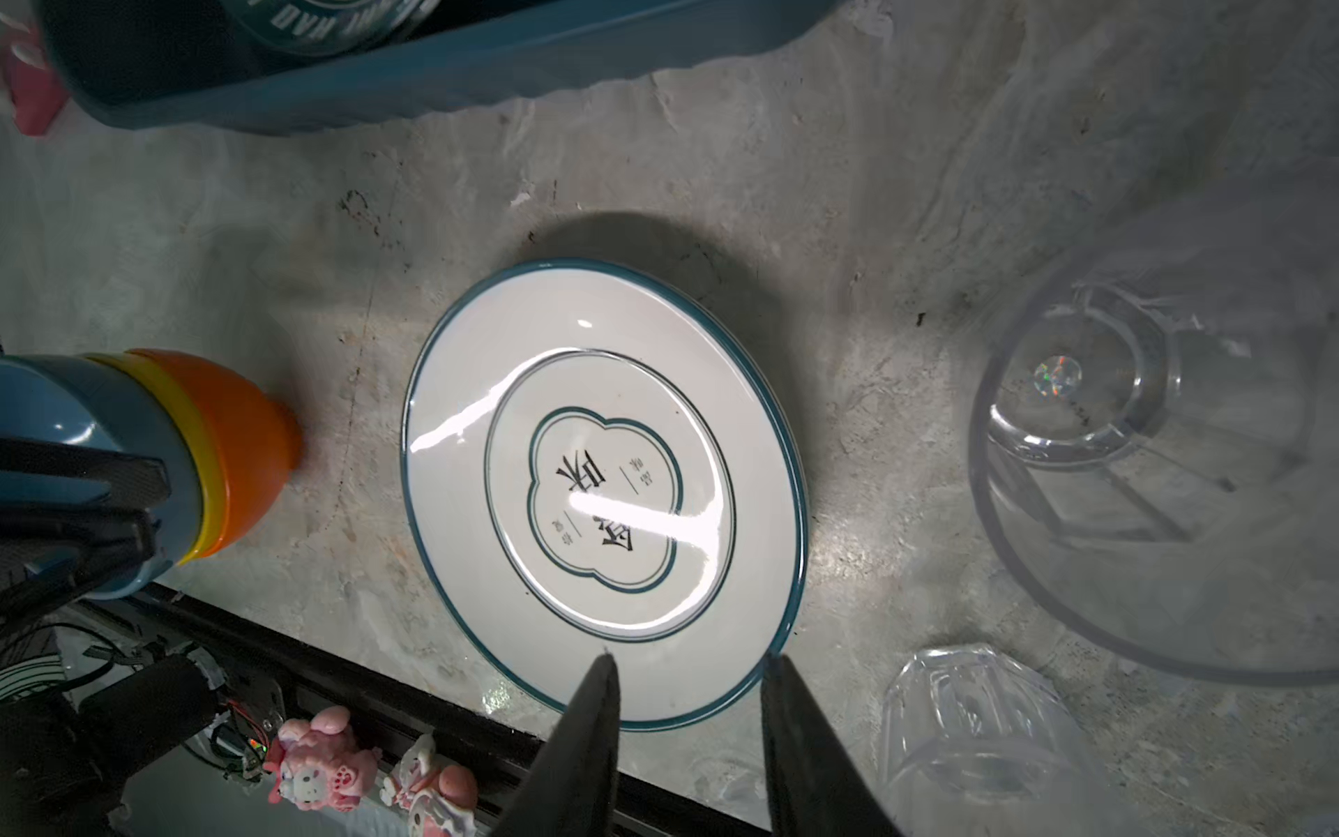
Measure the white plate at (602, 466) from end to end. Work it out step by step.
Physical span: about 19.8 cm
Edge pixels: (502, 273), (709, 715)
Span in the image = sqrt((709 - 502)^2 + (715 - 273)^2) = 488 px
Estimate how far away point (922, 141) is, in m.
0.16
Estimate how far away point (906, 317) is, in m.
0.17
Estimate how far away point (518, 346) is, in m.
0.22
